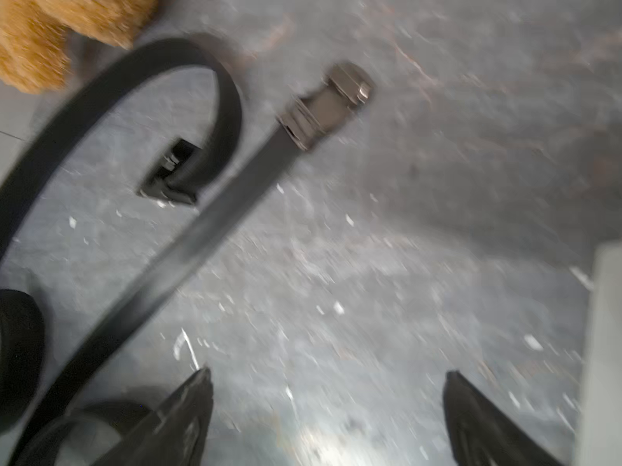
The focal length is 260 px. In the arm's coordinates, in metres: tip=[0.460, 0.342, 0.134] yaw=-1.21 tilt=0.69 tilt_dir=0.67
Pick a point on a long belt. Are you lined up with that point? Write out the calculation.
Long belt: at (315, 113)
Where the gripper would land if it went straight down: (372, 331)
Error right in the picture ≈ -0.047 m
Error up in the picture ≈ 0.173 m
Picture right, in the arm's axes = (cos(yaw), sin(yaw)) = (cos(-1.21), sin(-1.21)) = (0.353, -0.936)
Picture up, in the arm's axes = (-sin(yaw), cos(yaw)) = (0.936, 0.353)
Move = error right · picture right + error up · picture up = -0.047 · (0.353, -0.936) + 0.173 · (0.936, 0.353) = (0.145, 0.105) m
Target = tip + move = (0.460, 0.342) + (0.145, 0.105) = (0.605, 0.447) m
Length of the move = √(0.145² + 0.105²) = 0.179 m
Lined up (within 0.02 m)? 0.179 ≥ 0.02, so no
